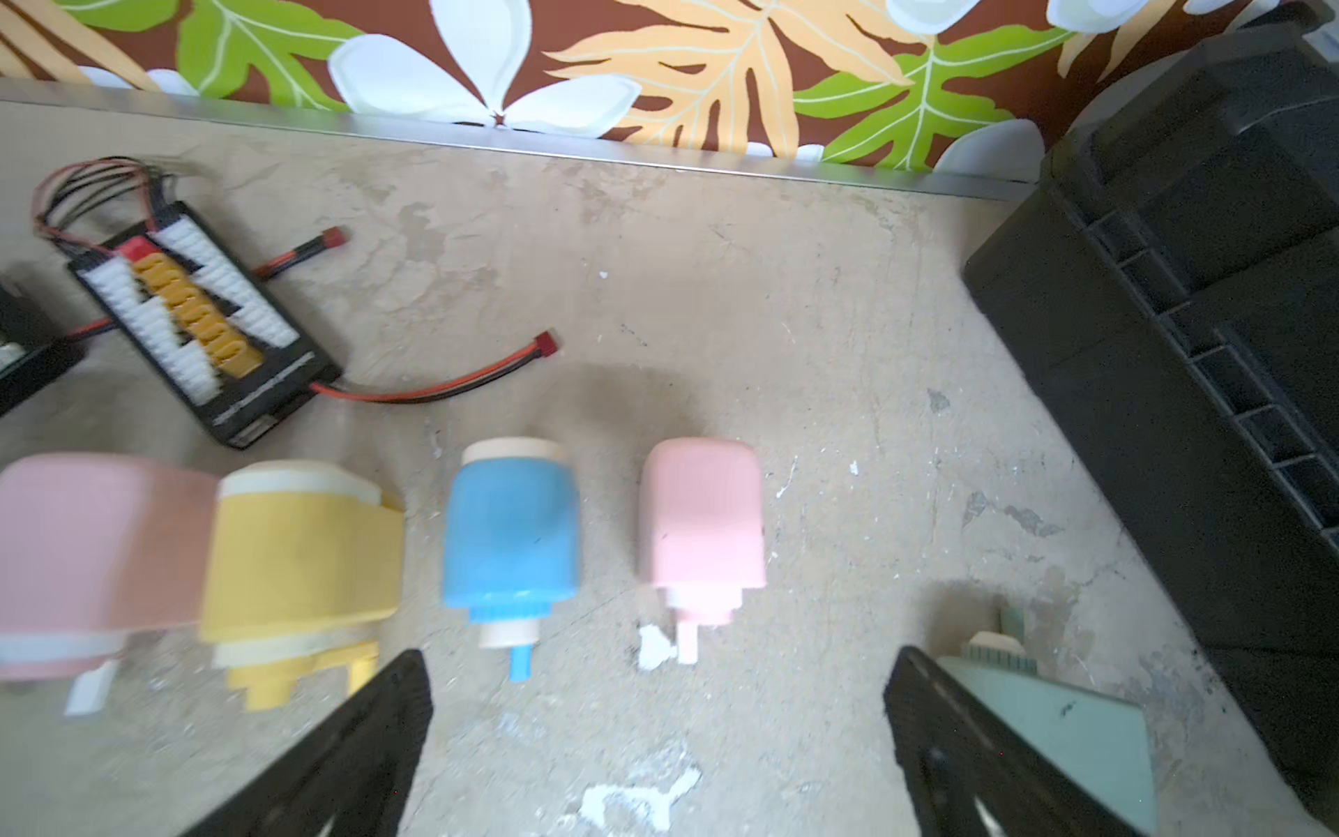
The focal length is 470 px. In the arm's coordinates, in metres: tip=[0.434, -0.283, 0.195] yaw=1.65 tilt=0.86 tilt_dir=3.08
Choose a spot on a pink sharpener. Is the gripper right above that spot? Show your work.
Pink sharpener: pixel (702, 531)
Going straight down, the gripper lands at: (616, 635)
Error right in the picture ≈ 0.032 m
Error up in the picture ≈ 0.043 m
Picture right, in the arm's axes = (cos(yaw), sin(yaw)) = (cos(1.65), sin(1.65)) = (-0.079, 0.997)
Picture up, in the arm's axes = (-sin(yaw), cos(yaw)) = (-0.997, -0.079)
Move = error right × picture right + error up × picture up = 0.032 × (-0.079, 0.997) + 0.043 × (-0.997, -0.079) = (-0.045, 0.029) m
New position = tip + move = (0.434, -0.283) + (-0.045, 0.029) = (0.389, -0.254) m
Distance to move = √((-0.045)² + 0.029²) = 0.054 m
Lined up (within 0.02 m)? 0.054 ≥ 0.02, so no
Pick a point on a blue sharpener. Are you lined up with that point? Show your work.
Blue sharpener: pixel (510, 538)
Going straight down, the gripper lands at: (616, 635)
Error right in the picture ≈ -0.048 m
Error up in the picture ≈ 0.038 m
Picture right, in the arm's axes = (cos(yaw), sin(yaw)) = (cos(1.65), sin(1.65)) = (-0.079, 0.997)
Picture up, in the arm's axes = (-sin(yaw), cos(yaw)) = (-0.997, -0.079)
Move = error right × picture right + error up × picture up = -0.048 × (-0.079, 0.997) + 0.038 × (-0.997, -0.079) = (-0.034, -0.051) m
New position = tip + move = (0.434, -0.283) + (-0.034, -0.051) = (0.400, -0.334) m
Distance to move = √((-0.034)² + (-0.051)²) = 0.061 m
Lined up (within 0.02 m)? 0.061 ≥ 0.02, so no
